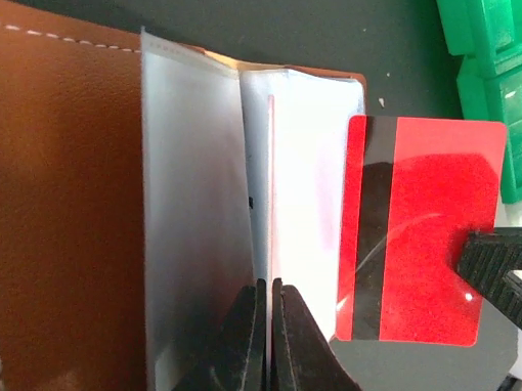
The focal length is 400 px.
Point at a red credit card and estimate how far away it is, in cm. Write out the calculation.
Location: (423, 176)
Endpoints: (413, 341), (428, 119)
Span in pixels = sqrt((428 - 413)^2 + (341 - 119)^2) = 223 px
Physical span ≈ 8.5 cm
Distance = focal length * physical span / span in pixels = 400 * 8.5 / 223 = 15.2 cm
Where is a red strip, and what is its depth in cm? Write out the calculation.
Location: (359, 122)
Endpoints: (342, 340), (358, 115)
Span in pixels = sqrt((358 - 342)^2 + (340 - 115)^2) = 226 px
Physical span ≈ 8.7 cm
Distance = focal length * physical span / span in pixels = 400 * 8.7 / 226 = 15.4 cm
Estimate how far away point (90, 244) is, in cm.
8.3
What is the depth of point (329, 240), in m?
0.14
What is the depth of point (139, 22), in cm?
9.5
